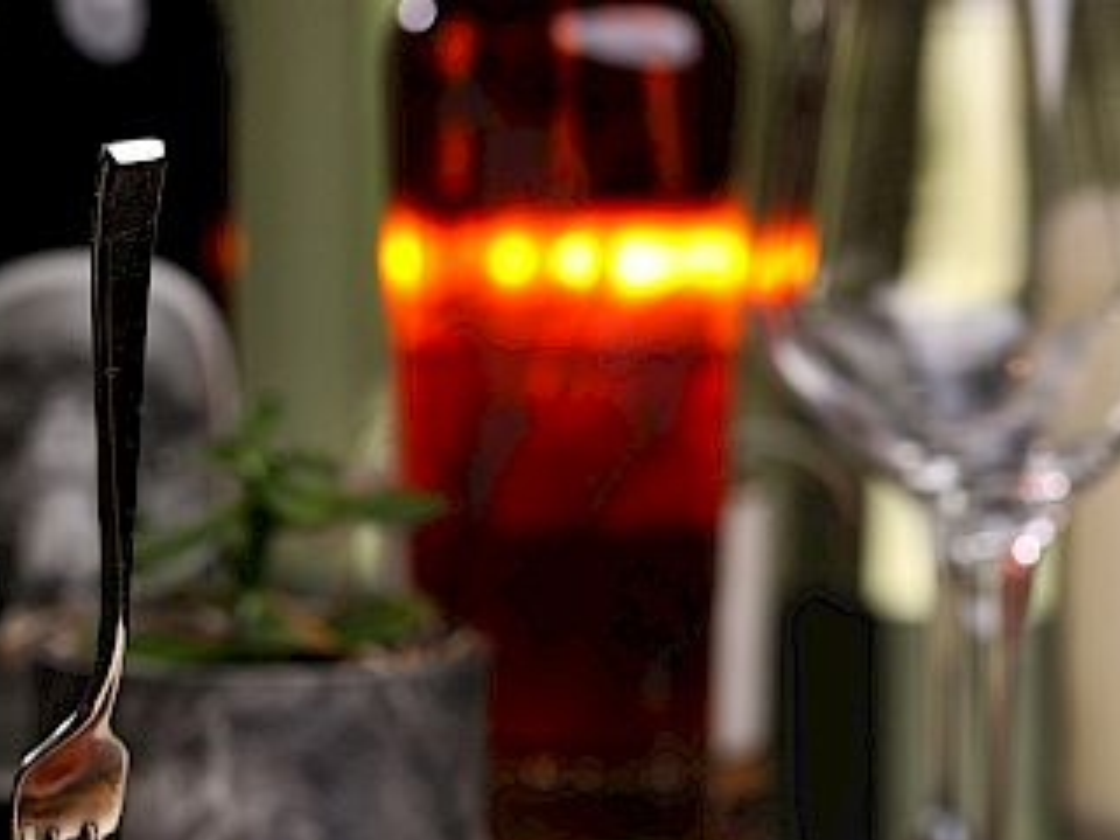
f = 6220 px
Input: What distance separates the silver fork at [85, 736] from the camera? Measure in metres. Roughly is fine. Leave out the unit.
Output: 1.3
